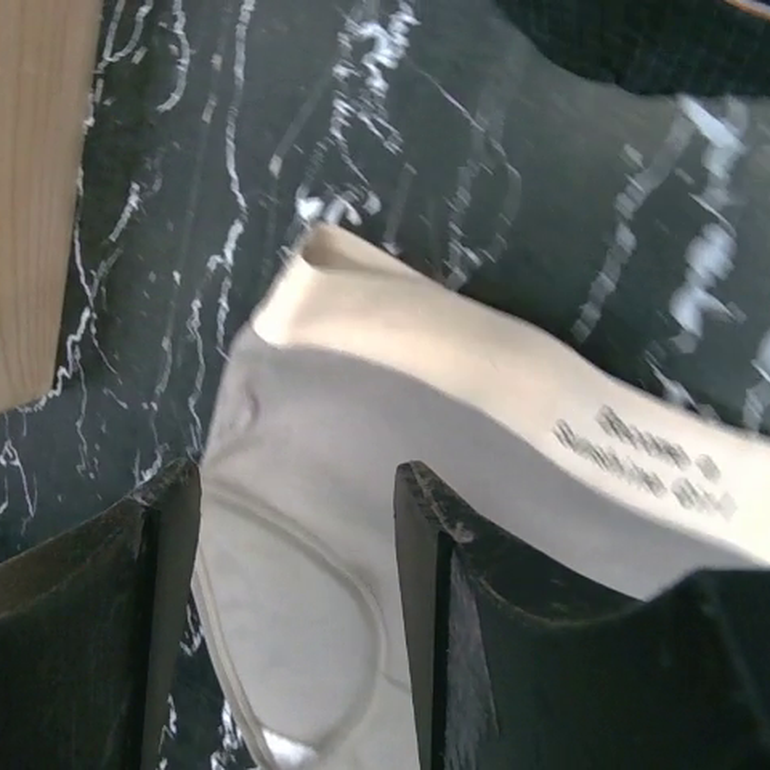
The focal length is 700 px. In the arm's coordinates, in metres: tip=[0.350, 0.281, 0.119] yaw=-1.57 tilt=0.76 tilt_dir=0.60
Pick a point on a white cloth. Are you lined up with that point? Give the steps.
White cloth: at (382, 376)
Spot straight below the gripper: (441, 376)
Offset right in the image ≈ -0.024 m
Offset up in the image ≈ -0.004 m
Image right, in the arm's axes = (cos(yaw), sin(yaw)) = (cos(-1.57), sin(-1.57)) = (0.001, -1.000)
Image up, in the arm's axes = (-sin(yaw), cos(yaw)) = (1.000, 0.001)
Move = offset right × image right + offset up × image up = -0.024 × (0.001, -1.000) + (-0.004) × (1.000, 0.001) = (-0.004, 0.024) m
Goal = tip + move = (0.350, 0.281) + (-0.004, 0.024) = (0.346, 0.305) m
Distance to move = √((-0.004)² + 0.024²) = 0.024 m
Lined up (within 0.02 m)? 0.024 ≥ 0.02, so no
